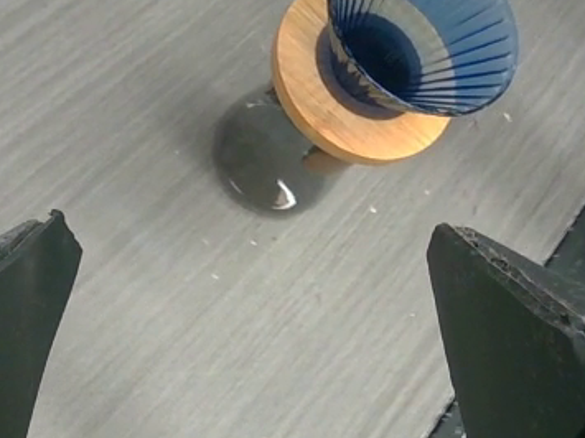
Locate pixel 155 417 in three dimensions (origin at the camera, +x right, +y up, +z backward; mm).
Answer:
(-80, -115, -384)

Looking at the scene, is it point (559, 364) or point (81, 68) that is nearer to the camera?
point (559, 364)

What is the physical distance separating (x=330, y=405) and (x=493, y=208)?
20.2 cm

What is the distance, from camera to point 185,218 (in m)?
0.416

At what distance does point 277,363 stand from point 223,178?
124 mm

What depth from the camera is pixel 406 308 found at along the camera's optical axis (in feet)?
1.512

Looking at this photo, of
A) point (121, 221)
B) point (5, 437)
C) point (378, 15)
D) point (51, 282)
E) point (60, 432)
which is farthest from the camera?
point (121, 221)

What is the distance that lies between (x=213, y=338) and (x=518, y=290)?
31.8cm

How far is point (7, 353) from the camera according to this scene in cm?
11.5

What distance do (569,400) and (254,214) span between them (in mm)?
350

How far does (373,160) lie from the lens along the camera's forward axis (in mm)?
314

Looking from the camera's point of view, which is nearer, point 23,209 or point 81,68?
point 23,209

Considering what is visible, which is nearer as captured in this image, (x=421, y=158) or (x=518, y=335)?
(x=518, y=335)

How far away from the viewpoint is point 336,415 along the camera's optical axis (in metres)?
0.425

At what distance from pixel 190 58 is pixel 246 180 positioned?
0.313 feet

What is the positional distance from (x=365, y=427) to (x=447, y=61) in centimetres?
24.1

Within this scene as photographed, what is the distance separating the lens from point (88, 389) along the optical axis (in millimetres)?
373

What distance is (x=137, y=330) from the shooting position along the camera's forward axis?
390mm

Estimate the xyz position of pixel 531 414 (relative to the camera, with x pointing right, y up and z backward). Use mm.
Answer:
(36, -30, -103)

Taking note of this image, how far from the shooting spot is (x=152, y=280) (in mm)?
400

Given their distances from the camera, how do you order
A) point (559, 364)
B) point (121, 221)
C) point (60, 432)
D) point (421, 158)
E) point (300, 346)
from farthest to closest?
1. point (421, 158)
2. point (300, 346)
3. point (121, 221)
4. point (60, 432)
5. point (559, 364)

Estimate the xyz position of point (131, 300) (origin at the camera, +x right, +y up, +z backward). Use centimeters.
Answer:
(-9.8, -4.9, -39.3)

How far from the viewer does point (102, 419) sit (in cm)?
37.3
